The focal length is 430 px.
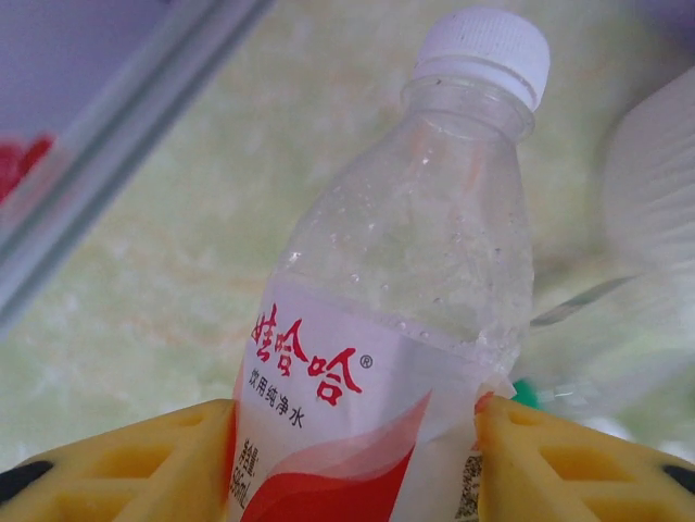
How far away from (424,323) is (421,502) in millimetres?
31

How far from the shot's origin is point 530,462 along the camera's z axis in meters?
0.065

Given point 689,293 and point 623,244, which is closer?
point 689,293

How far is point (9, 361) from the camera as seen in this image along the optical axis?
23.2cm

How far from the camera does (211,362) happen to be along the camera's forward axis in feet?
0.822

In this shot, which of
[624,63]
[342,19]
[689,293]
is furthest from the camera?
[624,63]

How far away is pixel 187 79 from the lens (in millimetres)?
288

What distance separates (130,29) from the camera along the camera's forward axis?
286mm

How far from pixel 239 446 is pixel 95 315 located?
200 millimetres

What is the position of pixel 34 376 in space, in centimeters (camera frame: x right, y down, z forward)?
(-17.3, 6.4, 23.3)

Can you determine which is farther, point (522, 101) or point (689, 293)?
point (689, 293)

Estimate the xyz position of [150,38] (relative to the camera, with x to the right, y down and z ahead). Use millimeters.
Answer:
(-141, -158, 302)

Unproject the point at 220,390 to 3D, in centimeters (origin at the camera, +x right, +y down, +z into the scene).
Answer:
(-7.4, 7.6, 24.9)

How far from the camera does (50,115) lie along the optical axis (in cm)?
26.8

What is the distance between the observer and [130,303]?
0.809 ft

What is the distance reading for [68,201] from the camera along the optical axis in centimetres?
27.3

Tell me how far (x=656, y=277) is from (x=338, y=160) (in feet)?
0.710

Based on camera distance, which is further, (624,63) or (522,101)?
(624,63)

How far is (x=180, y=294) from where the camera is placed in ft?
0.829

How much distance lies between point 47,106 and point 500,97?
280 millimetres

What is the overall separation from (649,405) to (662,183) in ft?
0.512

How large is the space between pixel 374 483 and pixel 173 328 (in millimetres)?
208

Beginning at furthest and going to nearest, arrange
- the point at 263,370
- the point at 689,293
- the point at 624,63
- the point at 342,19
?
the point at 624,63 → the point at 342,19 → the point at 689,293 → the point at 263,370
